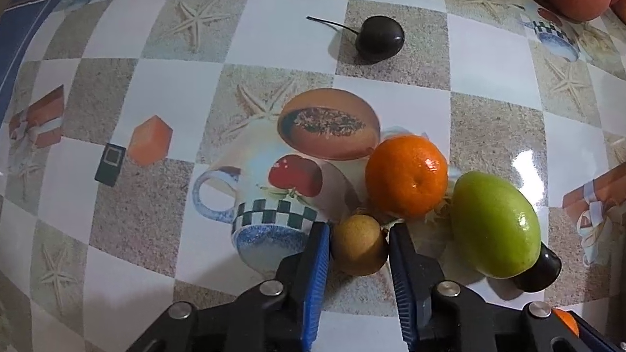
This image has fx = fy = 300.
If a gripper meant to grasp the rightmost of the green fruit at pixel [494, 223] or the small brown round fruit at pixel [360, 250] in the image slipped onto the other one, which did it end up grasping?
The small brown round fruit.
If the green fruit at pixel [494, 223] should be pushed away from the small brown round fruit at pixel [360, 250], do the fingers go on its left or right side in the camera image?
Left.
